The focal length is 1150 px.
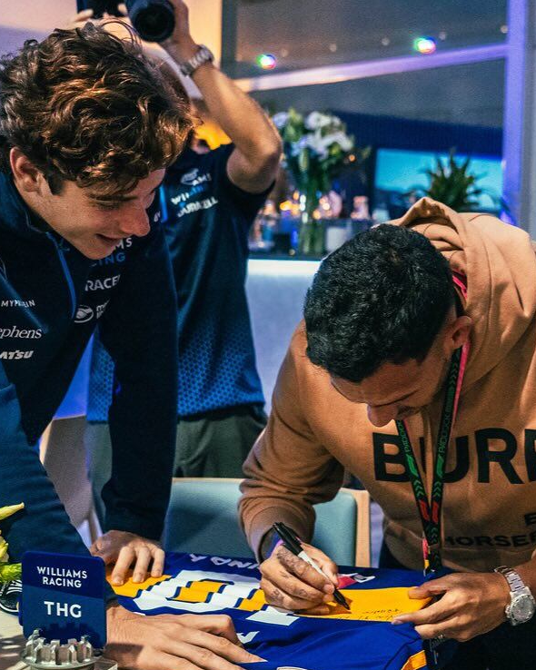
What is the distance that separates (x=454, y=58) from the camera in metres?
6.46

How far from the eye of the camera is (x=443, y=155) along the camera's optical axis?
20.9 ft

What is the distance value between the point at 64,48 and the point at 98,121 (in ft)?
0.42

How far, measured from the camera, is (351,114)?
7066mm

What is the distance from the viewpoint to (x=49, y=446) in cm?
292

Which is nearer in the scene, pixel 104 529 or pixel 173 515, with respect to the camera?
pixel 104 529

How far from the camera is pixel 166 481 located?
6.20 ft

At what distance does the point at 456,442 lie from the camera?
1732mm

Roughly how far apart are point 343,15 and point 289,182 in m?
1.78

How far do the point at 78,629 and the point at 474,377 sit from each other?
69cm

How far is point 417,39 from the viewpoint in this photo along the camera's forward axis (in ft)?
22.0

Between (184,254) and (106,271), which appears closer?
(106,271)

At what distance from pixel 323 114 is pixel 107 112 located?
436 centimetres

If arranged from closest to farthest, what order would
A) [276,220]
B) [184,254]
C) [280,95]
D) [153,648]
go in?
[153,648], [184,254], [276,220], [280,95]

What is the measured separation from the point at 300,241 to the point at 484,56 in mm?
1584

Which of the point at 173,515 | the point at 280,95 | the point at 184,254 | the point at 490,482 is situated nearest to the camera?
the point at 490,482

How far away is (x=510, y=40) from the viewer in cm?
608

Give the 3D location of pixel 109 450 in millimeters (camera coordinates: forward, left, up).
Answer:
(2778, 383, -279)

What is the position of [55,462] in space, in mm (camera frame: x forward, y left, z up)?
(2962, 547, -329)

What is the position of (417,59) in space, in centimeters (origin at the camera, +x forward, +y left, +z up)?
(665, -86, 159)

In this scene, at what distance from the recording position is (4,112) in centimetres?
146

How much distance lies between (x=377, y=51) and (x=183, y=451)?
4653 mm

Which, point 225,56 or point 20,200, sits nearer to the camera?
point 20,200
